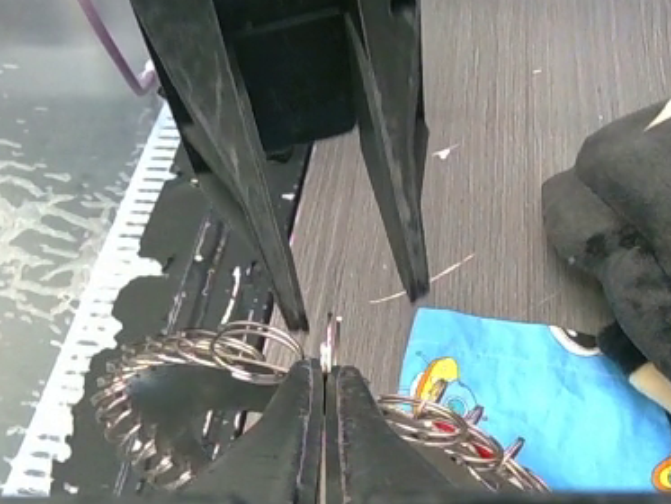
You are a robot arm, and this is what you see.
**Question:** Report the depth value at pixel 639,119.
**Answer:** 39.5 cm.

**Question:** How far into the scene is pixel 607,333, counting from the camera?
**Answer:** Approximately 40.1 cm.

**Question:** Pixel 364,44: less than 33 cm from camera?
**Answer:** yes

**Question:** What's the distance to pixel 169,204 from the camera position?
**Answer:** Close to 52.4 cm.

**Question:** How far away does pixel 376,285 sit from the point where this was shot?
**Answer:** I'd estimate 47.3 cm.

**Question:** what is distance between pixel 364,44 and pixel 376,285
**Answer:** Close to 28.7 cm.

